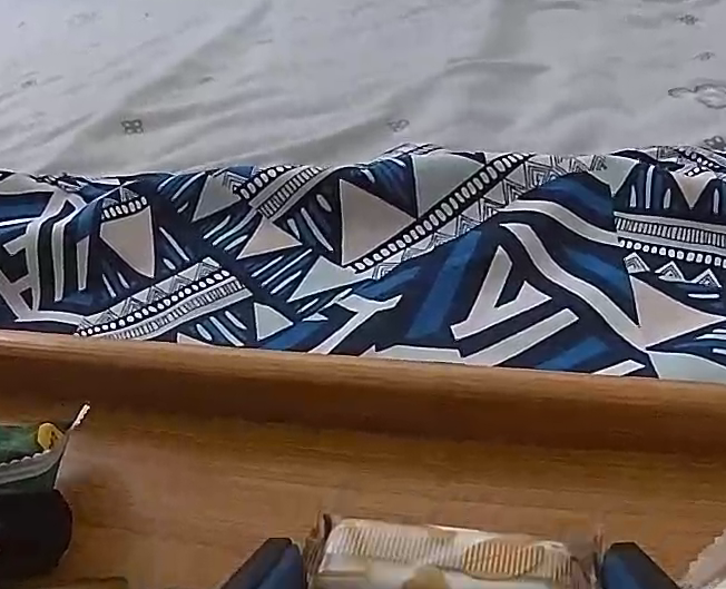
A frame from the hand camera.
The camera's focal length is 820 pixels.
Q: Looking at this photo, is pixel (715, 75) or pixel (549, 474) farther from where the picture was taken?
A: pixel (715, 75)
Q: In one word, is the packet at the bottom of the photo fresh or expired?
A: Unknown
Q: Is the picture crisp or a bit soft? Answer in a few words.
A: A bit soft and smeared.
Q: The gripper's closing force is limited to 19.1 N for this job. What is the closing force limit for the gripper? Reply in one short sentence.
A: The closing force limit is 19.1 N.
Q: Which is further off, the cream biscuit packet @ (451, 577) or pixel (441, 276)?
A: pixel (441, 276)
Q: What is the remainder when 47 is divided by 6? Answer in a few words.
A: The remainder is 5.
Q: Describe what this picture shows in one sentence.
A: A gripper's dark fingers are on either side of a cream and tan packet by a wooden surface, with a green packet at the left and blue patterned fabric and a pale sheet behind.
